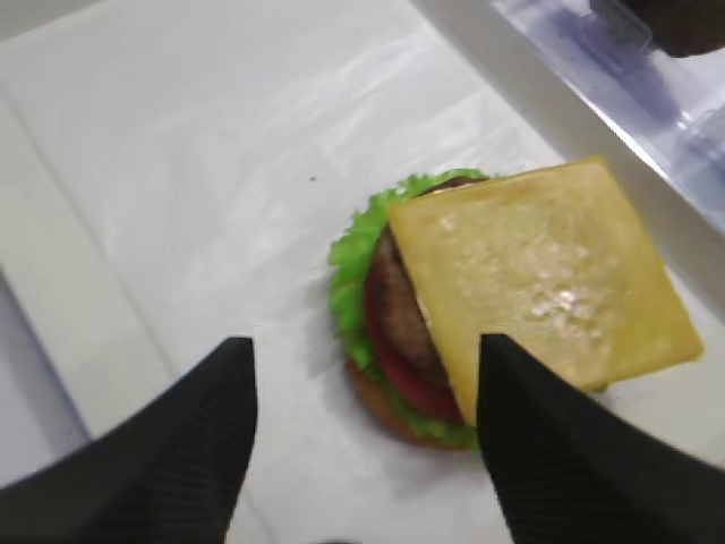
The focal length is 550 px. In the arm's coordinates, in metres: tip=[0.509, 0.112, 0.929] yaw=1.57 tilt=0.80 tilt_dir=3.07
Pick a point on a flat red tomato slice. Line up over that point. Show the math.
Flat red tomato slice: pixel (397, 368)
Going straight down, the gripper lands at: (345, 428)
Gap right in the picture ≈ 0.016 m
Gap up in the picture ≈ 0.016 m
Picture right, in the arm's axes = (cos(yaw), sin(yaw)) = (cos(1.57), sin(1.57)) = (0.001, 1.000)
Picture up, in the arm's axes = (-sin(yaw), cos(yaw)) = (-1.000, 0.001)
Move = gap right × picture right + gap up × picture up = 0.016 × (0.001, 1.000) + 0.016 × (-1.000, 0.001) = (-0.016, 0.016) m
Goal = tip + move = (0.509, 0.112) + (-0.016, 0.016) = (0.493, 0.128) m
Distance to move = √((-0.016)² + 0.016²) = 0.023 m
Lined up before moving (within 0.02 m)? 0.023 ≥ 0.02, so no
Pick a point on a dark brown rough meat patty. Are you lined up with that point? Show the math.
Dark brown rough meat patty: pixel (400, 307)
Going straight down, the gripper lands at: (345, 428)
Gap right in the picture ≈ 0.017 m
Gap up in the picture ≈ 0.035 m
Picture right, in the arm's axes = (cos(yaw), sin(yaw)) = (cos(1.57), sin(1.57)) = (0.001, 1.000)
Picture up, in the arm's axes = (-sin(yaw), cos(yaw)) = (-1.000, 0.001)
Move = gap right × picture right + gap up × picture up = 0.017 × (0.001, 1.000) + 0.035 × (-1.000, 0.001) = (-0.035, 0.017) m
Goal = tip + move = (0.509, 0.112) + (-0.035, 0.017) = (0.474, 0.129) m
Distance to move = √((-0.035)² + 0.017²) = 0.039 m
Lined up (within 0.02 m)? 0.039 ≥ 0.02, so no
